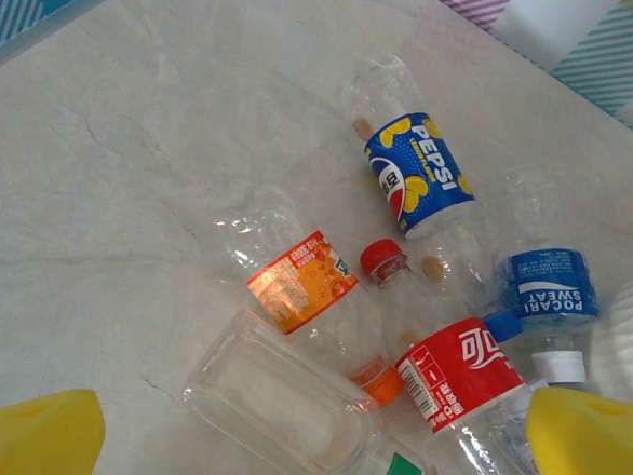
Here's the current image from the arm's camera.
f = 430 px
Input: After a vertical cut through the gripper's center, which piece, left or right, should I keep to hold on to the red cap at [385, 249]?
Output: right
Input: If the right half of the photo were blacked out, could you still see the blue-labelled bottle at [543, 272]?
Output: no
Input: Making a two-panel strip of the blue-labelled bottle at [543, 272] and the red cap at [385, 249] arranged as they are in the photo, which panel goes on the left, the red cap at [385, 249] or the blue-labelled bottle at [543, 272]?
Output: the red cap
